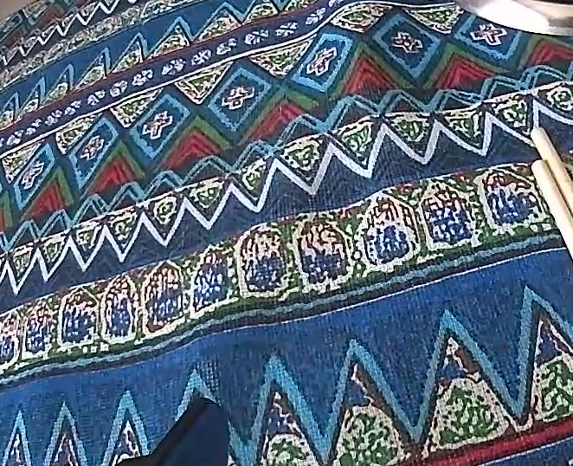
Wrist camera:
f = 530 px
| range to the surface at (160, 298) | 16.8 centimetres |
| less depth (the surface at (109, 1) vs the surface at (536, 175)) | the surface at (536, 175) |
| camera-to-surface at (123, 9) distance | 31.9 centimetres |
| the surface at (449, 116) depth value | 17.3 centimetres |
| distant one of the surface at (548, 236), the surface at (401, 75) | the surface at (401, 75) |
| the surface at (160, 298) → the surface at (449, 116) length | 11.3 centimetres |
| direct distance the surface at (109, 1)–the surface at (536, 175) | 30.7 centimetres |
